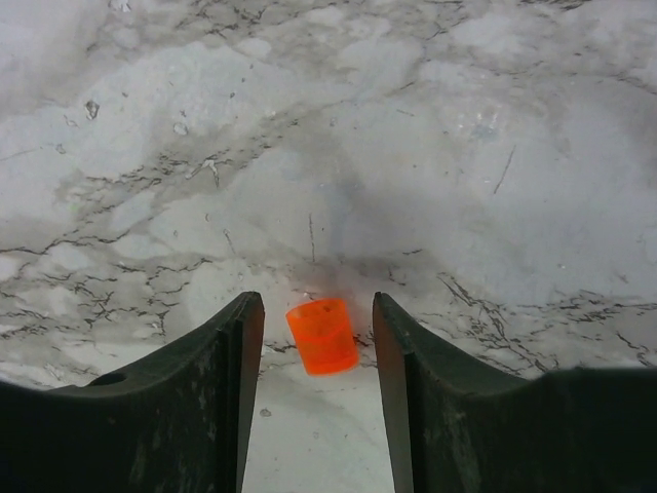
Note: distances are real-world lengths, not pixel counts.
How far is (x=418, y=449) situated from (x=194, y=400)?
4.3 centimetres

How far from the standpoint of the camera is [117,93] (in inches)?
6.72

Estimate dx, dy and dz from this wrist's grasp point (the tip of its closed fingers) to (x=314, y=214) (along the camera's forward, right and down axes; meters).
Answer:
(0.025, -0.002, -0.035)

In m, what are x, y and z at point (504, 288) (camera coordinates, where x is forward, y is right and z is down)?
(0.173, 0.075, 0.017)

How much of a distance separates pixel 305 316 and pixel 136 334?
3.71 inches

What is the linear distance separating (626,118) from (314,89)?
11.8 cm

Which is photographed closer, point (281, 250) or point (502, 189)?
point (502, 189)

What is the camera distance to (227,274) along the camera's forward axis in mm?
189

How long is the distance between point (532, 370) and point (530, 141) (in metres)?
0.102

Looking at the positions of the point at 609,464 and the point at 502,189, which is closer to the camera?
the point at 609,464

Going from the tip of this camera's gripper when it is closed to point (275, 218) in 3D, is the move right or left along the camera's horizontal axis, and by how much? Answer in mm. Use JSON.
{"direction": "left", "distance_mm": 19}

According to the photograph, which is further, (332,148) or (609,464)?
(332,148)

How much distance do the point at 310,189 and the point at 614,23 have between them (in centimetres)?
12.5

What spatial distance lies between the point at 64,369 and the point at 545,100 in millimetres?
267

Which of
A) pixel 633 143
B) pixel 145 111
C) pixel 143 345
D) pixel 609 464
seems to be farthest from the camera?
pixel 143 345

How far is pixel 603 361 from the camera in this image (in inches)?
6.95

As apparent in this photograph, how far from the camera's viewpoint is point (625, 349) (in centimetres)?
17.4

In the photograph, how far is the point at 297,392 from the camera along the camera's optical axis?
0.202 meters

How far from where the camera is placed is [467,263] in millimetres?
172

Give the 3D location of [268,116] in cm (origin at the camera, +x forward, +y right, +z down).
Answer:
(16.5, -2.6, -5.5)

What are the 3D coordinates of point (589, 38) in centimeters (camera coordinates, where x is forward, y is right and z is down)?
(14.3, 9.3, -7.6)

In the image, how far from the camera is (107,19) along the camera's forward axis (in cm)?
16.2

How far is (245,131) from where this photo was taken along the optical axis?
0.168 m

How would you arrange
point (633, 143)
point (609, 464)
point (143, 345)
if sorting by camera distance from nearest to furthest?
point (609, 464), point (633, 143), point (143, 345)

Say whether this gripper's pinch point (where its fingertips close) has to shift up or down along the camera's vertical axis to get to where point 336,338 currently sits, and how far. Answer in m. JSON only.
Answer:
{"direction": "down", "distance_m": 0.019}

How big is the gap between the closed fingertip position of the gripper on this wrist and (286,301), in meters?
0.042

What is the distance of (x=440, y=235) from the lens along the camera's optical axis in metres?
0.170
